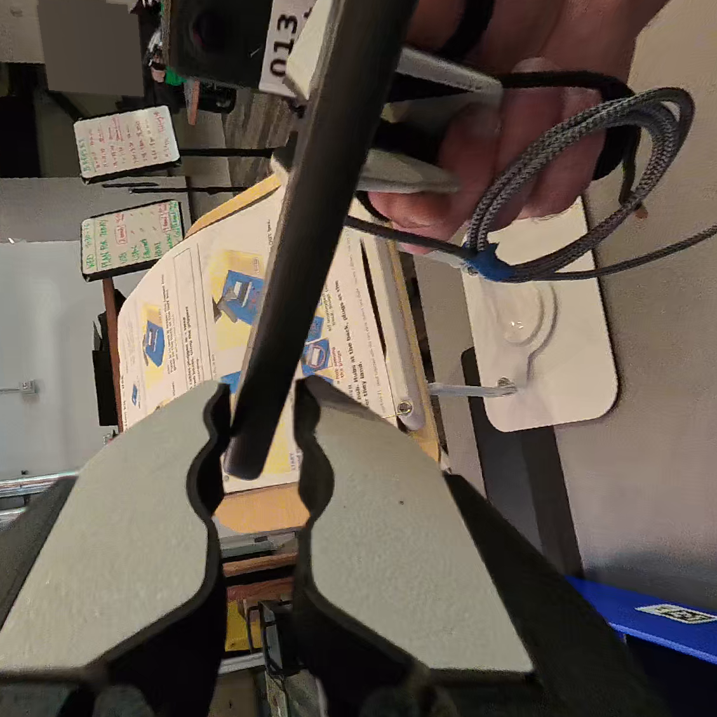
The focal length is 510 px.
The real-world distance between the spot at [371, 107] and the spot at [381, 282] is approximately 13.7 inches.
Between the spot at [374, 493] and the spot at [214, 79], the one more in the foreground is the spot at [374, 493].
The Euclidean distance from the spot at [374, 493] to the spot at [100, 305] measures 195.3 inches.
